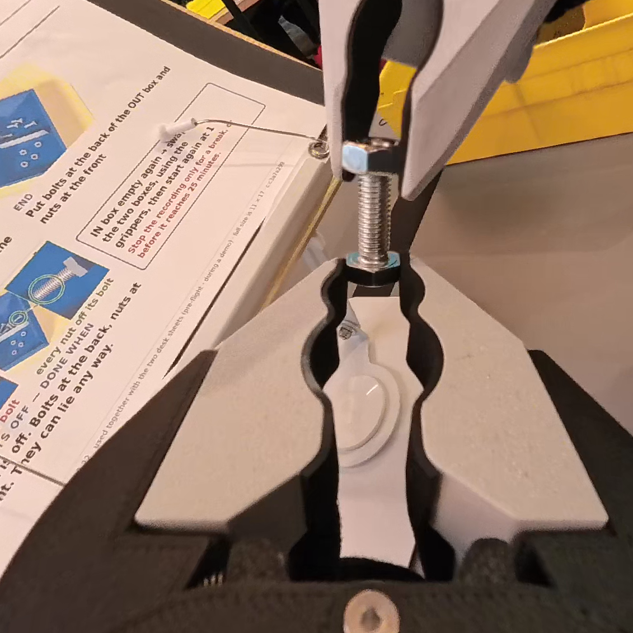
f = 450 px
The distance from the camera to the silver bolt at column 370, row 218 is 127 millimetres.
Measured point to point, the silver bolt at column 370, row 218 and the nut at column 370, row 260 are 12 millimetres apart.
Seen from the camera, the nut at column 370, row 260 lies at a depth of 132 millimetres.
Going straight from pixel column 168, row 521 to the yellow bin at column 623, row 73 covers 386 millimetres.
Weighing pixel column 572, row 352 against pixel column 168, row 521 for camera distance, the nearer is pixel column 168, row 521.
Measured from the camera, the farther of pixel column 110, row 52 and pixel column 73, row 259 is pixel column 110, row 52.
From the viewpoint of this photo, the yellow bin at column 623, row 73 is 291 millimetres away.
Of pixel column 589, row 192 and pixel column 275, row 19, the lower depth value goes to pixel column 589, row 192.
